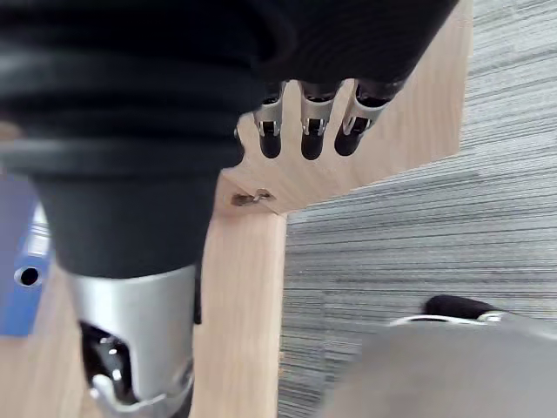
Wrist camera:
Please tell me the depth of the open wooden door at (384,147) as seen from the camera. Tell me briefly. Looks like 456 millimetres.
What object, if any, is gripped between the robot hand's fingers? No object can be seen gripped between the fingers.
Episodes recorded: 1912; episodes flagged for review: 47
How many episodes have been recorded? 1912 episodes
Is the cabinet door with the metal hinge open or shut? The cabinet door is open.
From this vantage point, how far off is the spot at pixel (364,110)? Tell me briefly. Maybe 120 millimetres.
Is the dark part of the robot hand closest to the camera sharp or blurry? It is blurry and out of focus.
